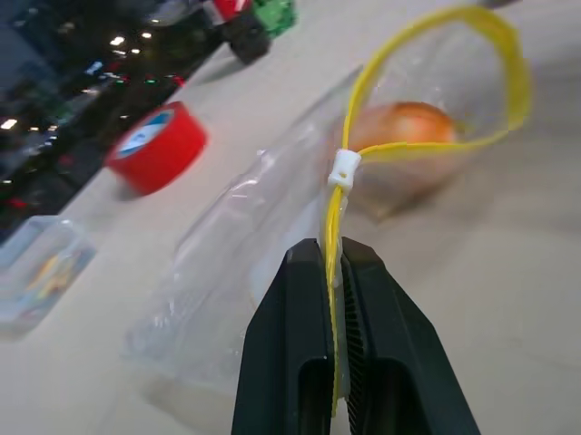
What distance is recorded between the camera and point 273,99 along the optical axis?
373 mm

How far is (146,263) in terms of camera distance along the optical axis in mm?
276

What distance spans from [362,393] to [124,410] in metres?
0.163

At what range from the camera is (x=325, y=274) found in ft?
0.254

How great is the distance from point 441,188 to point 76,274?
32.1 cm

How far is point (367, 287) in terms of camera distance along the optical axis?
0.236 ft

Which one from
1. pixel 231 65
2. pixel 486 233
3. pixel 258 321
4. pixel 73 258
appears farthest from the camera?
pixel 231 65

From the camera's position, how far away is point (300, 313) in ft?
0.219

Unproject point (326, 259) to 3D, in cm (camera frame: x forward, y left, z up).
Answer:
(8.2, -0.8, -0.8)

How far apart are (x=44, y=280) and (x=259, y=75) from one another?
32.5cm

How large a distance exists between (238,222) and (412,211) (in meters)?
0.106

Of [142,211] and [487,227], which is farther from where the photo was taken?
[142,211]

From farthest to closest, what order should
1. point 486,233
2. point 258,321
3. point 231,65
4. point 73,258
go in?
1. point 231,65
2. point 73,258
3. point 486,233
4. point 258,321

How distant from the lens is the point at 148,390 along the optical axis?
0.588ft

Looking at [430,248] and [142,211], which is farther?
[142,211]

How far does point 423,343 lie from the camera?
0.064 meters

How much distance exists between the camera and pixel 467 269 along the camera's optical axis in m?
0.135

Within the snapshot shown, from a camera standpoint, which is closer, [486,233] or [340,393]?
[340,393]

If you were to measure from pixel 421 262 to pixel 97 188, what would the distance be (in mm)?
475

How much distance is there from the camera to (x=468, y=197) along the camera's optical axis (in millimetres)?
158

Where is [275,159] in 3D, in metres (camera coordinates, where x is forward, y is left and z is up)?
(0.242, 0.010, 0.043)

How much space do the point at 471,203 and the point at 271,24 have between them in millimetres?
464

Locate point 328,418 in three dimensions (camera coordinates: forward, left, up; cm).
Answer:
(6.4, -0.7, -3.5)
